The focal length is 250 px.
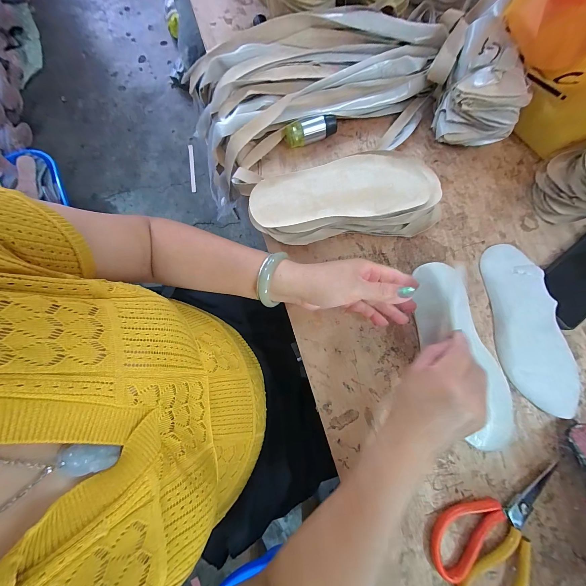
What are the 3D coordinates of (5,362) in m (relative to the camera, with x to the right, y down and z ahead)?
(-0.165, 0.040, 0.143)

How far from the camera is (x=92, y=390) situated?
172 millimetres

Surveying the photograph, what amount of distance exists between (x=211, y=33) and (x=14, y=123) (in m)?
1.402

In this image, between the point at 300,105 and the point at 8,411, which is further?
the point at 300,105

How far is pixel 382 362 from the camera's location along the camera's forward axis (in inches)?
13.38

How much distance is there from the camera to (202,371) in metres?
0.267

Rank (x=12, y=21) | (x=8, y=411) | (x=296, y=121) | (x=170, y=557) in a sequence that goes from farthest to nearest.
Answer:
(x=12, y=21)
(x=296, y=121)
(x=170, y=557)
(x=8, y=411)

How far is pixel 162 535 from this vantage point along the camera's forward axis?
17.2 cm

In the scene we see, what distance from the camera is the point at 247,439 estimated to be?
1.030ft

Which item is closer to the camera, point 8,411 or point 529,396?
point 8,411

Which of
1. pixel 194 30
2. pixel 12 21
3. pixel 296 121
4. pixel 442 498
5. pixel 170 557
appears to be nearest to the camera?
pixel 170 557

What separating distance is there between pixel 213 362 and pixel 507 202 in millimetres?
502

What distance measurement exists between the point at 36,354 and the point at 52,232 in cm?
10.4

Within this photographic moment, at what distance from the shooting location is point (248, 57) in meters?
0.388

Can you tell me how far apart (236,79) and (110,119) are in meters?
1.367

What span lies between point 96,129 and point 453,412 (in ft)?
5.968

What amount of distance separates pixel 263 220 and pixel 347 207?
116 mm

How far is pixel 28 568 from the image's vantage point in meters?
0.128

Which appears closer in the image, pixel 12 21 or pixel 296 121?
pixel 296 121

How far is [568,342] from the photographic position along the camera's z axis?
34.9cm

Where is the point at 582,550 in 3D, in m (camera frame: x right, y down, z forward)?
(0.345, 0.306, 0.296)

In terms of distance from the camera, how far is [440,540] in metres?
0.292

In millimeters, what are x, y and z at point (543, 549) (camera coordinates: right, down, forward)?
(299, 305, 297)
